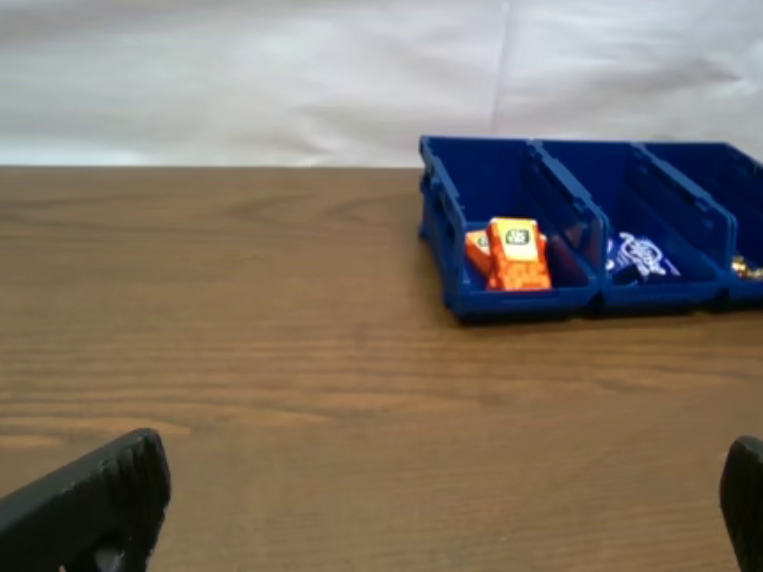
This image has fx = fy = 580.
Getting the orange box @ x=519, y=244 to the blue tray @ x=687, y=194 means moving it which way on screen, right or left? right
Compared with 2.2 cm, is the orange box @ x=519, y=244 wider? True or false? true
